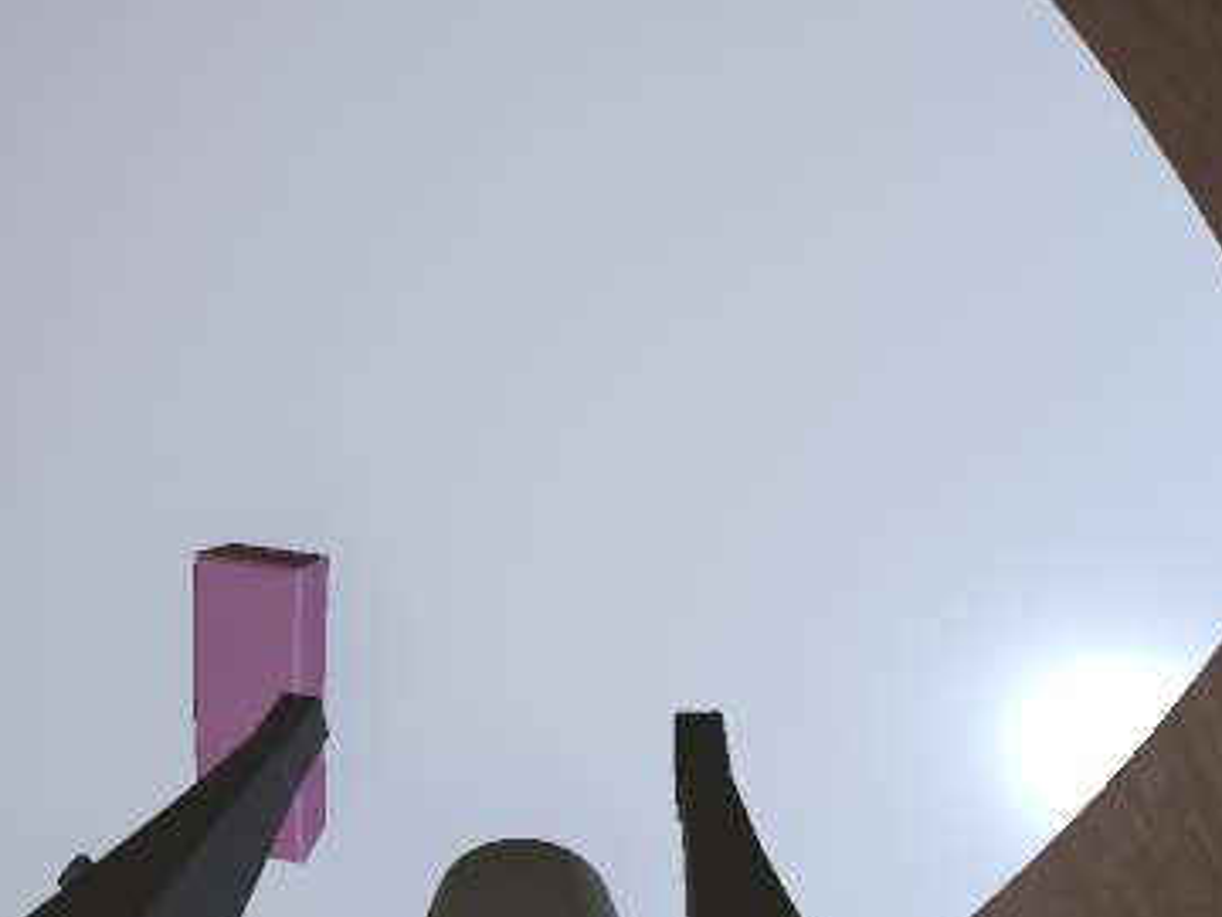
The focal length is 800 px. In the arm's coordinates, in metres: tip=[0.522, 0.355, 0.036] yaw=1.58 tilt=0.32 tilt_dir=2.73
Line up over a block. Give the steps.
Block: at (259, 660)
Spot straight below the gripper: (505, 644)
Offset right in the picture ≈ -0.054 m
Offset up in the picture ≈ 0.000 m
Picture right, in the arm's axes = (cos(yaw), sin(yaw)) = (cos(1.58), sin(1.58)) = (-0.009, 1.000)
Picture up, in the arm's axes = (-sin(yaw), cos(yaw)) = (-1.000, -0.009)
Move = offset right · picture right + offset up · picture up = -0.054 · (-0.009, 1.000) + 0.000 · (-1.000, -0.009) = (0.000, -0.054) m
Target = tip + move = (0.522, 0.355) + (0.000, -0.054) = (0.522, 0.301) m
Distance to move = √(0.000² + (-0.054)²) = 0.054 m
Already lined up (within 0.02 m)? 0.054 ≥ 0.02, so no
